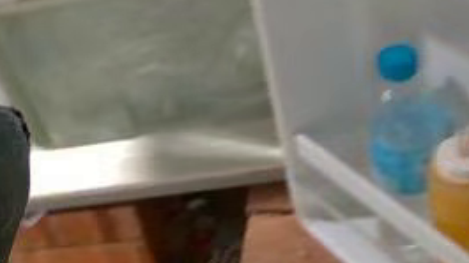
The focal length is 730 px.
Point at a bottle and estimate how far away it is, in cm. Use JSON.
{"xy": [413, 117], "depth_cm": 54.1}
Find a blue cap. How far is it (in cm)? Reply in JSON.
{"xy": [397, 60], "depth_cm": 52.5}
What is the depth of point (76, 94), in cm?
91.3
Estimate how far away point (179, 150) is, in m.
0.897
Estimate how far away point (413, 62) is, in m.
0.525
